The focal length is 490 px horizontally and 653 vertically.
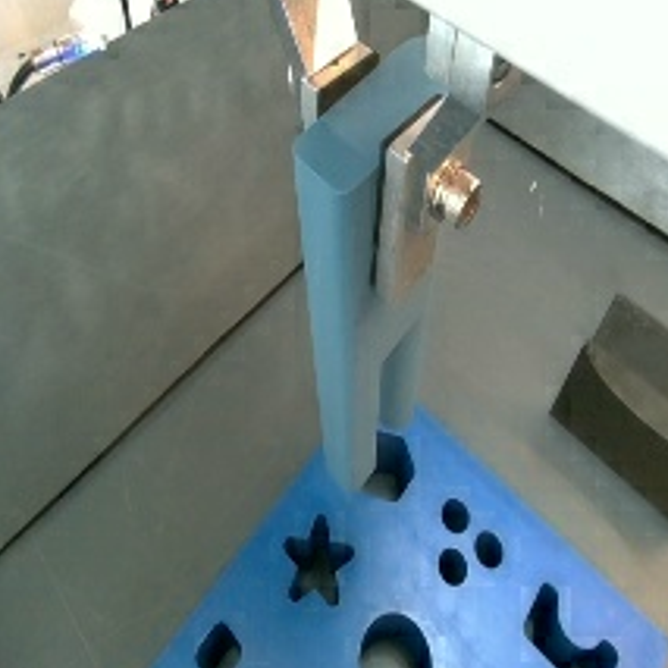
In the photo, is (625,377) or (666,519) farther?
(625,377)

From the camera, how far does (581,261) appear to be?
0.514 m

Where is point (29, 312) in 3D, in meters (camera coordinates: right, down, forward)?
(-0.232, -0.013, 0.372)

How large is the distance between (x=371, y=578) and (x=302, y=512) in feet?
0.186

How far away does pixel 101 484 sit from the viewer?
0.399m

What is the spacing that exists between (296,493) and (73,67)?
300mm

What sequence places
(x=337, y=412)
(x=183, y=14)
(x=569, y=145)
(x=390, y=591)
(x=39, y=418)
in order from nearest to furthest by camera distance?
(x=337, y=412), (x=390, y=591), (x=39, y=418), (x=183, y=14), (x=569, y=145)

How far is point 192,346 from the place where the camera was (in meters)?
0.445

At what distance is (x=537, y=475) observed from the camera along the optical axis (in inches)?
15.79

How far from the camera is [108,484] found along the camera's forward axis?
39.9 cm

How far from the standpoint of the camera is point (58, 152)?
37.8 cm

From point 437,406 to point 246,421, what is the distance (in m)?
0.168

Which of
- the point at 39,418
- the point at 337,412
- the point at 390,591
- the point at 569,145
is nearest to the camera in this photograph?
the point at 337,412

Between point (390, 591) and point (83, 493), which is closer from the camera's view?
point (390, 591)

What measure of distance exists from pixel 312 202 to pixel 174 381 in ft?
1.129

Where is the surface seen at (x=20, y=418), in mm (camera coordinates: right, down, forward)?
(-239, 48, 371)

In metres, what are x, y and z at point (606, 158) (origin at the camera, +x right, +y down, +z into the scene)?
(0.308, -0.149, 0.550)

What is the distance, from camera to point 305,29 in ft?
0.396

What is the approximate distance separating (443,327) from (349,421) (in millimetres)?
304

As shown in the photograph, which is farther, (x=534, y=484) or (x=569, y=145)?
(x=569, y=145)

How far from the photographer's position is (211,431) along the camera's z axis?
0.423 metres

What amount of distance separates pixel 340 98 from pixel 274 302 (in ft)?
1.194

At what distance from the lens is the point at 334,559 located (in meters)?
0.344
